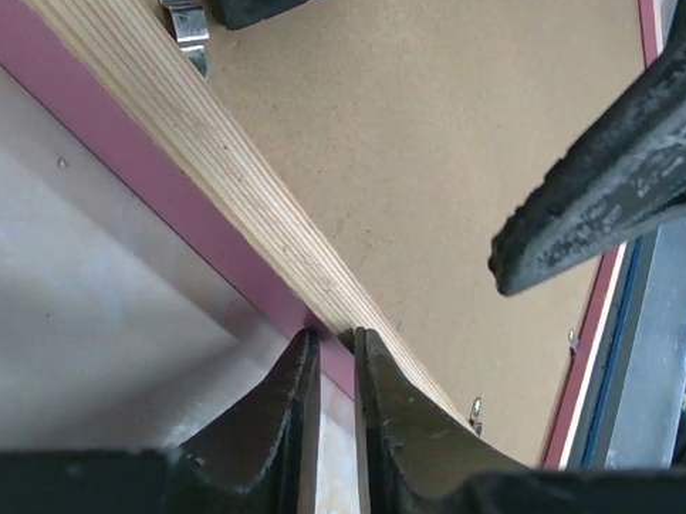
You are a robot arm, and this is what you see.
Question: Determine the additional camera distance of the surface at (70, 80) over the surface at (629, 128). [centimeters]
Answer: 2.3 cm behind.

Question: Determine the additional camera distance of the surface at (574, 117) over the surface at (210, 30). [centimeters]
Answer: 17.9 cm behind.

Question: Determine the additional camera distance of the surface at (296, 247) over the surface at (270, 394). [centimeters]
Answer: 2.5 cm behind.

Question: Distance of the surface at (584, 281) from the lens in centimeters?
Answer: Looks like 35.4 cm.

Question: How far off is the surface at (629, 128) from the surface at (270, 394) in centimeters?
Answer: roughly 6.7 cm

